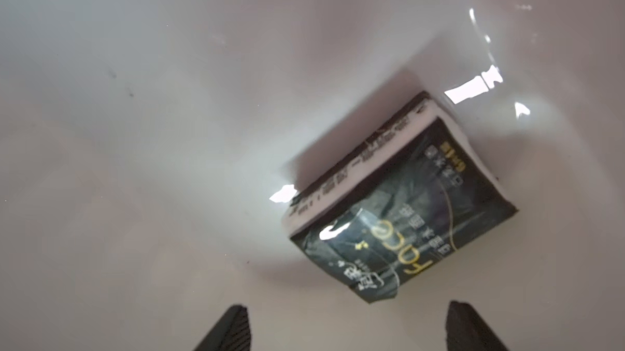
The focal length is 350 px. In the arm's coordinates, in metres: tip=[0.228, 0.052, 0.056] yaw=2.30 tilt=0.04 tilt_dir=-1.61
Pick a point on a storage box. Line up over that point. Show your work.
Storage box: pixel (129, 38)
Where the gripper would land: (352, 252)
Offset right in the picture ~ -0.073 m
Offset up in the picture ~ 0.062 m
Picture right, in the arm's axes = (cos(yaw), sin(yaw)) = (cos(2.30), sin(2.30)) = (-0.666, 0.746)
Picture up, in the arm's axes = (-sin(yaw), cos(yaw)) = (-0.746, -0.666)
Move = offset right * picture right + offset up * picture up = -0.073 * (-0.666, 0.746) + 0.062 * (-0.746, -0.666) = (0.002, -0.096) m
New position = tip + move = (0.228, 0.052) + (0.002, -0.096) = (0.230, -0.044) m
Distance to move = sqrt(0.002**2 + (-0.096)**2) = 0.096 m
Lined up to begin with (within 0.02 m)? 0.096 >= 0.02, so no
